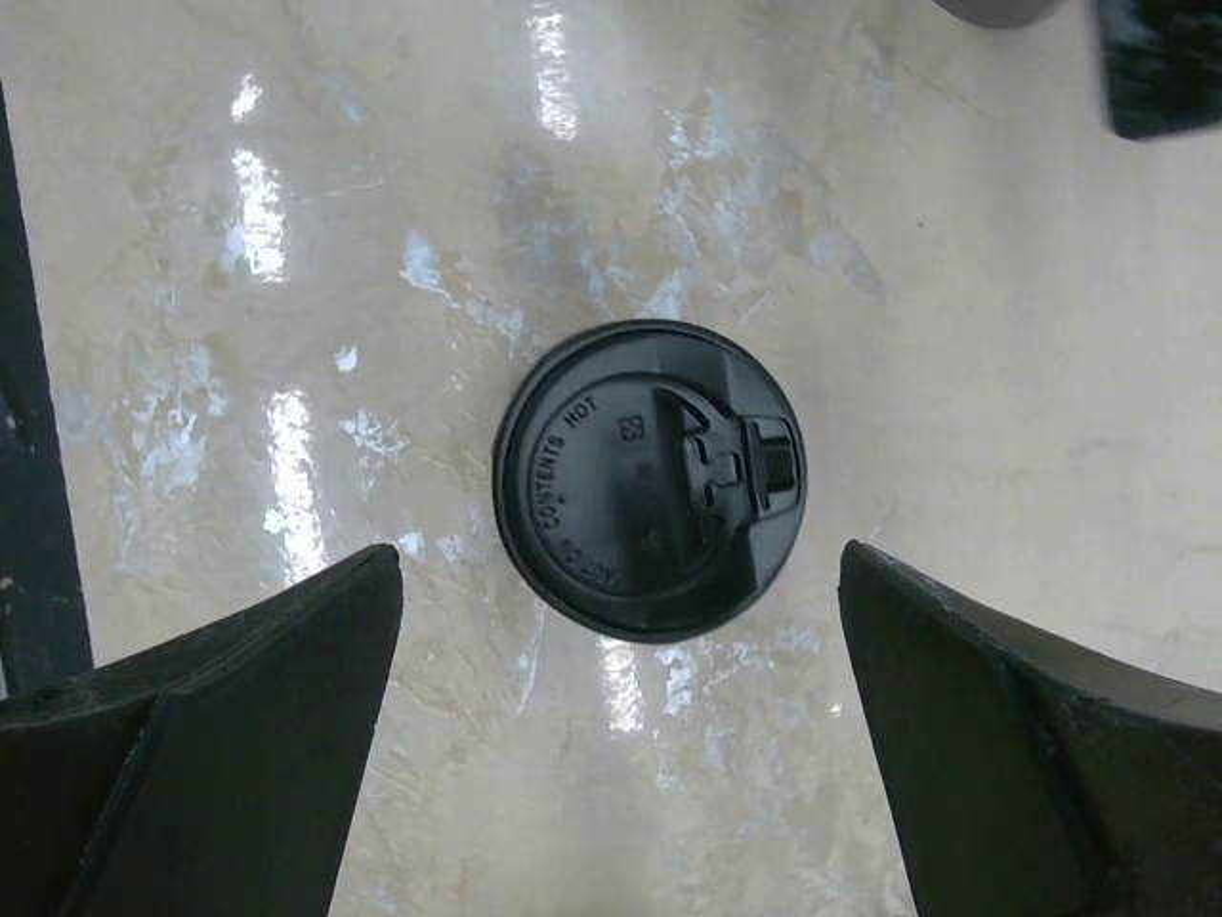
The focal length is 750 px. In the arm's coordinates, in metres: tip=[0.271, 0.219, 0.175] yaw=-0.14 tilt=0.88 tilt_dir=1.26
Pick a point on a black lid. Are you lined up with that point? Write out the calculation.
Black lid: at (652, 459)
Where the gripper would land if it went straight down: (584, 536)
Error right in the image ≈ 0.017 m
Error up in the image ≈ 0.021 m
Image right, in the arm's axes = (cos(yaw), sin(yaw)) = (cos(-0.14), sin(-0.14)) = (0.990, -0.140)
Image up, in the arm's axes = (-sin(yaw), cos(yaw)) = (0.140, 0.990)
Move = error right × image right + error up × image up = 0.017 × (0.990, -0.140) + 0.021 × (0.140, 0.990) = (0.020, 0.018) m
Goal = tip + move = (0.271, 0.219) + (0.020, 0.018) = (0.291, 0.237) m
Length of the move = √(0.020² + 0.018²) = 0.027 m
Lined up (within 0.02 m)? 0.027 ≥ 0.02, so no
